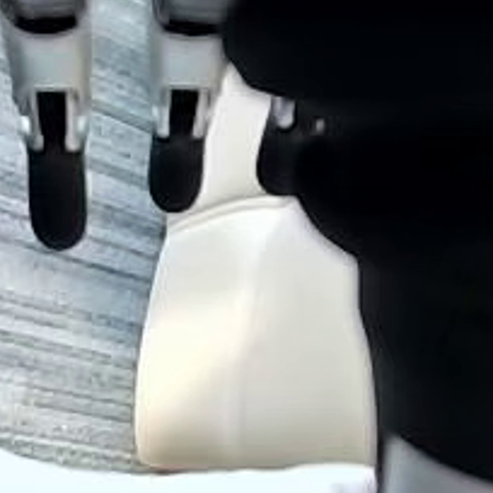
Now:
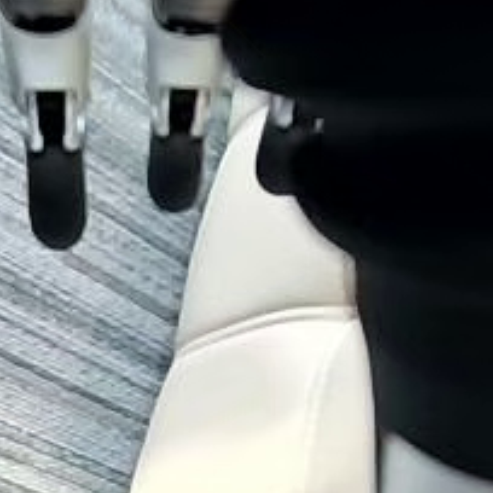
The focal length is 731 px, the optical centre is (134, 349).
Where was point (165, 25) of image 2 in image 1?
on the gripper
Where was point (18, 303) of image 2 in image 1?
hidden
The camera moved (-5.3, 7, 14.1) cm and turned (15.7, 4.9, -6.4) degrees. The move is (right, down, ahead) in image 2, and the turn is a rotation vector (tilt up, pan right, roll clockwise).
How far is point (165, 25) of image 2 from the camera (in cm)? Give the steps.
Match in image 1: it moves with the camera, so can't triangulate
Estimated depth ≈ 14.2 cm
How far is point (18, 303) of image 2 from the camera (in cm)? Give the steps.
Match in image 1: hidden, so can't triangulate
Estimated depth ≈ 54.1 cm
